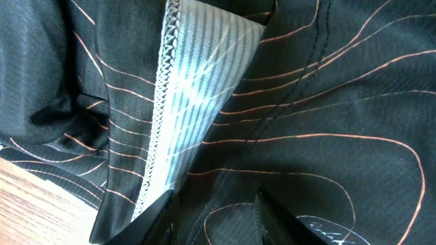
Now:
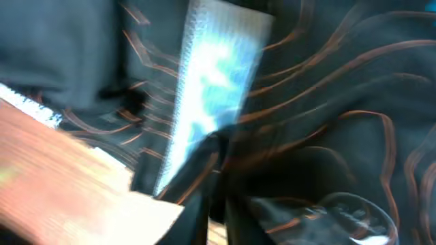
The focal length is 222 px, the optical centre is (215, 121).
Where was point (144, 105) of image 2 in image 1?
[106, 129]
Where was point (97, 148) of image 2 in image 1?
[47, 180]
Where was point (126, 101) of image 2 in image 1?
[80, 124]
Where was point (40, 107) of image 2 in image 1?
out of view
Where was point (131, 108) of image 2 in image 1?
[87, 133]
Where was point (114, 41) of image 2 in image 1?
[61, 46]
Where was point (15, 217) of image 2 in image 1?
out of view
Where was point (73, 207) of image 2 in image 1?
out of view
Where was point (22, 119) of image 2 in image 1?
out of view
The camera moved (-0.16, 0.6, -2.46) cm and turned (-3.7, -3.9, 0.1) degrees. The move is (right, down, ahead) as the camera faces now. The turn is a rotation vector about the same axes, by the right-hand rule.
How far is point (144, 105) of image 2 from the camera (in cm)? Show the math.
In image 1: (106, 129)
Lens distortion: small
Without the rotation = (106, 129) rotated by (3.7, 3.9, -0.1) degrees = (124, 115)
Disparity in x = 124 - 144 = -20 px
Pixels from centre = 124 - 215 = -91 px
Depth = (focal length * move right - pixels from centre * move ahead) / disparity = (222 * (-0.16) - (-91) * (-2.46)) / (-20) = (-35.52 - 223.86) / (-20) = -259.38 / (-20) = 13.0 cm
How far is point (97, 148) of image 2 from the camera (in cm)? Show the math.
In image 1: (47, 180)
Lens distortion: small
Without the rotation = (47, 180) rotated by (3.7, 3.9, -0.1) degrees = (72, 163)
Disparity in x = 72 - 97 = -25 px
Pixels from centre = 72 - 215 = -143 px
Depth = (focal length * move right - pixels from centre * move ahead) / disparity = (222 * (-0.16) - (-143) * (-2.46)) / (-25) = (-35.52 - 351.78) / (-25) = -387.3 / (-25) = 15.5 cm
